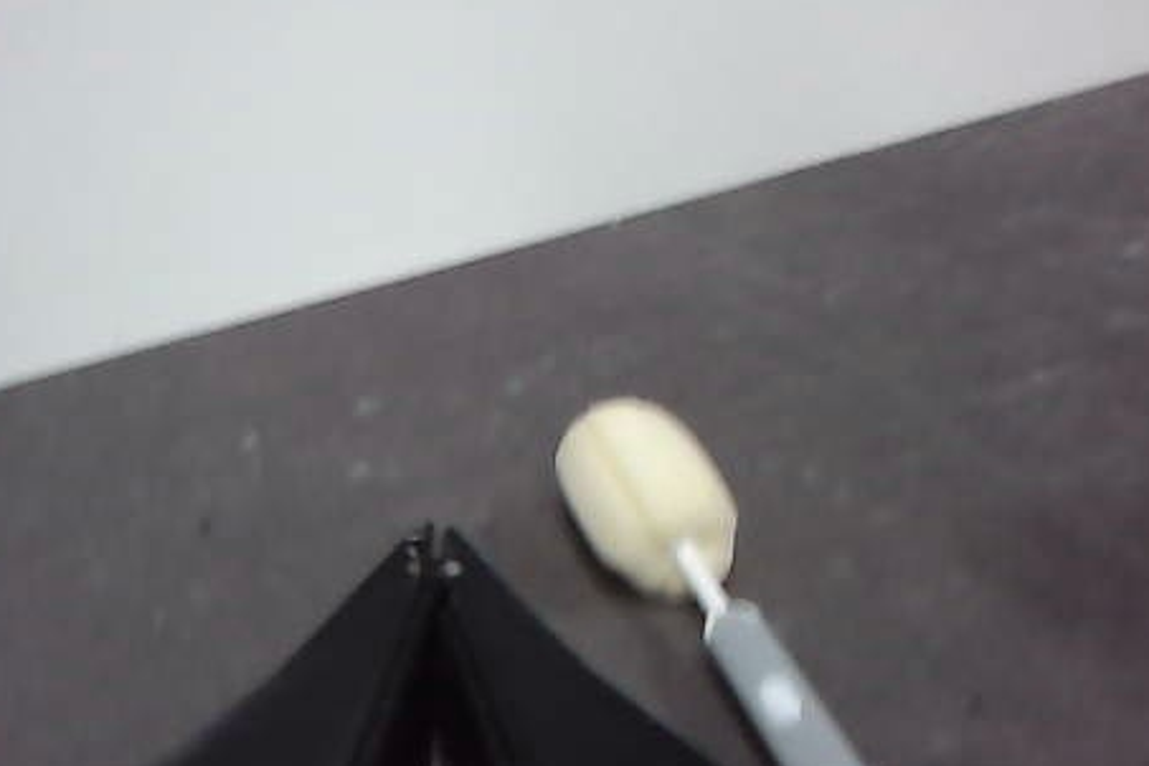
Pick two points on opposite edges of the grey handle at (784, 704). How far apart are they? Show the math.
Physical size: about 1.9 cm
Edge pixels: (754, 724), (809, 688)
Size in the image = sqrt((809 - 754)^2 + (724 - 688)^2) = 66 px
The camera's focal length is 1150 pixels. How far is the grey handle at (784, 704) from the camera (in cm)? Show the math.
Distance from the camera = focal length * physical size / size in the image = 1150 * 1.9 / 66 = 33.1 cm
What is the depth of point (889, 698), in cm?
35.2
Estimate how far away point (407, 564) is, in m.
0.121
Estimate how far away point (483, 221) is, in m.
0.807
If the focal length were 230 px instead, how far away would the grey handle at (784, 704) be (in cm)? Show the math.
Distance from the camera = focal length * physical size / size in the image = 230 * 1.9 / 66 = 6.6 cm
